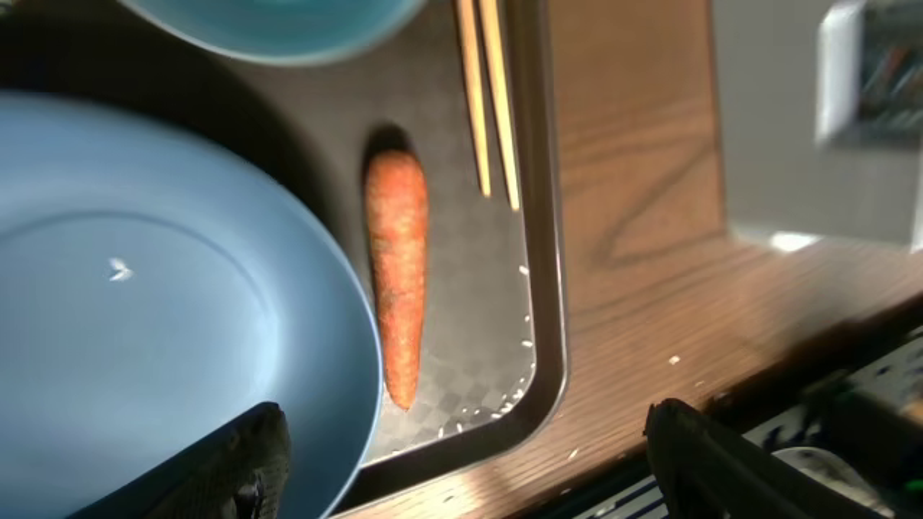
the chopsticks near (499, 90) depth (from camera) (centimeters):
21.7
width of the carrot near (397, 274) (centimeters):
2.7
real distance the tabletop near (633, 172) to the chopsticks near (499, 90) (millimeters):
95
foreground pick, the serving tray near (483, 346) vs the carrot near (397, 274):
carrot
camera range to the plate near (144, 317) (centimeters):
19.5
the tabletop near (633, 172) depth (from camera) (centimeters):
26.2
